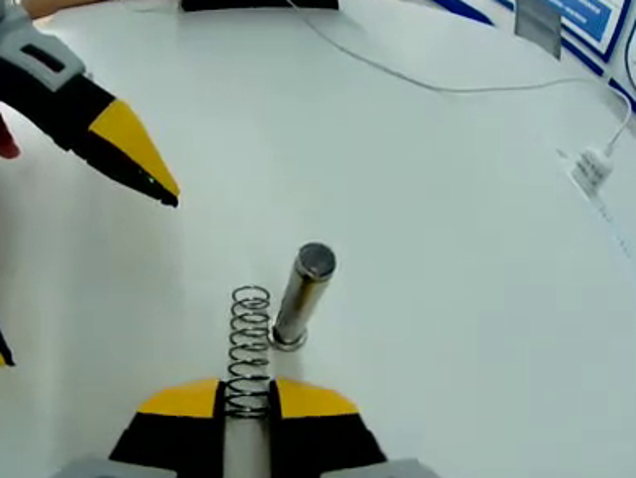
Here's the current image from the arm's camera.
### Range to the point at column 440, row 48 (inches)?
16.2 in

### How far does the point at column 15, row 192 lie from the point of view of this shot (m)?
0.146 m

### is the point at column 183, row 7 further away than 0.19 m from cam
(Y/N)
Y

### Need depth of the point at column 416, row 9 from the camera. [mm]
550 mm

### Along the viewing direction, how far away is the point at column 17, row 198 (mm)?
144 mm

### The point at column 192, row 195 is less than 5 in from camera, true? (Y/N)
N

